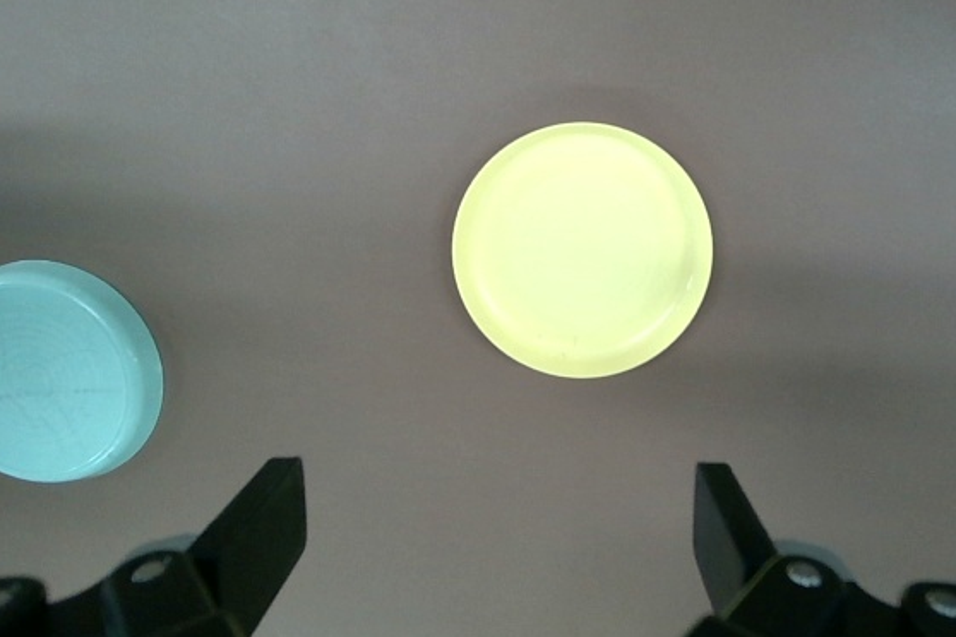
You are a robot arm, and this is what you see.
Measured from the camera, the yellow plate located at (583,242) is 48 cm away.
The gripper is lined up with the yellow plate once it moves 4 cm right and 2 cm up.
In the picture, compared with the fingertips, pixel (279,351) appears higher.
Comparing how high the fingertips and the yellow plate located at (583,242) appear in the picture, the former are lower.
